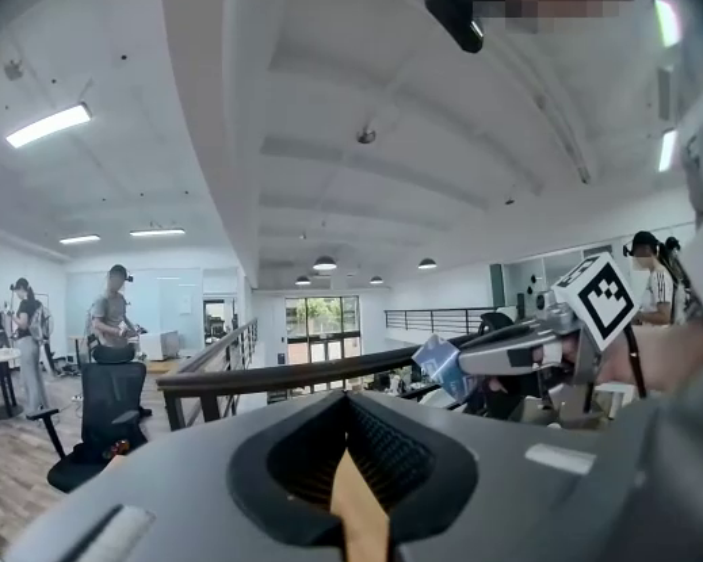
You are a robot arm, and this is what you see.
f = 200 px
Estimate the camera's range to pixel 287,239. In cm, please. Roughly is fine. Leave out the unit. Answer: 625
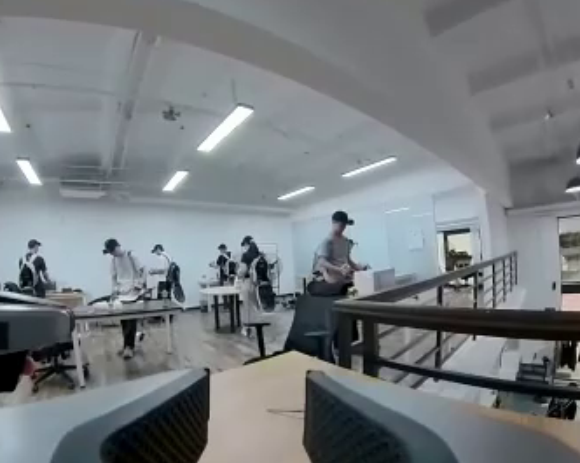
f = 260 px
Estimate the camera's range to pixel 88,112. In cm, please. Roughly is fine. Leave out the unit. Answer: 308
